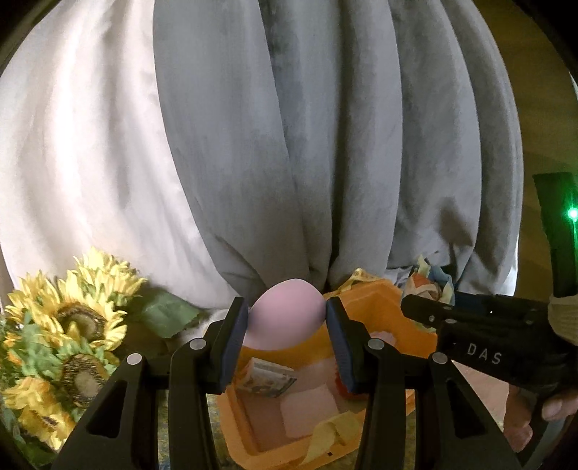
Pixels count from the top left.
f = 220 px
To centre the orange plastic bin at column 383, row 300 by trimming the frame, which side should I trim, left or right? left
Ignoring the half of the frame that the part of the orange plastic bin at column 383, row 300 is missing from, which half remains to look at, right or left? right
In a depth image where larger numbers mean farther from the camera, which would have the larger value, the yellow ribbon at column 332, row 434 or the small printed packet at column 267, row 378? the small printed packet
